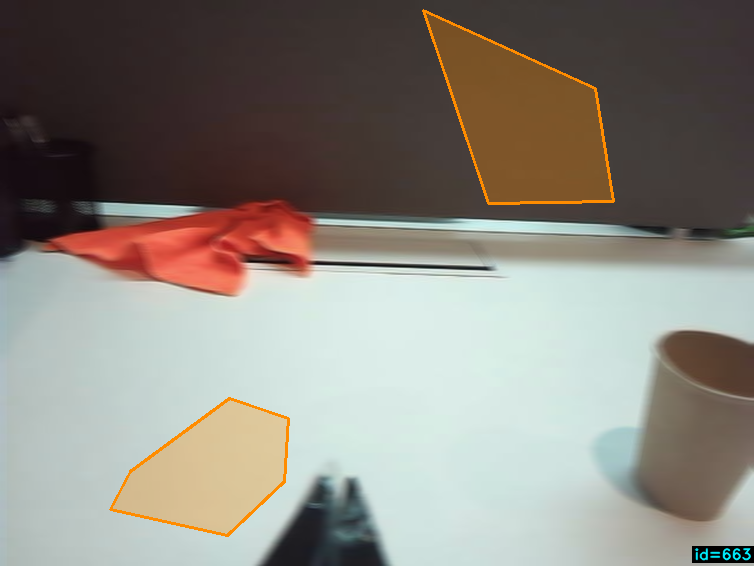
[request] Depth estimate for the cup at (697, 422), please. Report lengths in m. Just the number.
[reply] 0.285
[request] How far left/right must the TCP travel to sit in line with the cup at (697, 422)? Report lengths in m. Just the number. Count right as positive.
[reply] 0.173
